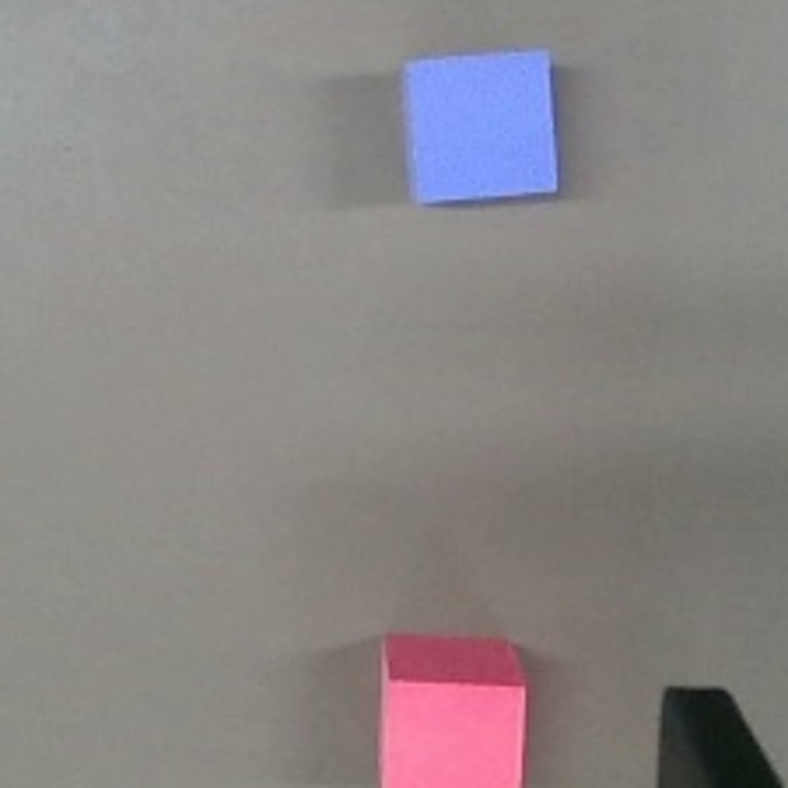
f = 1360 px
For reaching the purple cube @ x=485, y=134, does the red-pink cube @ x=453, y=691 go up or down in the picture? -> up
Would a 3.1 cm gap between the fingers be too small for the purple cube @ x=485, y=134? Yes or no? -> Yes.
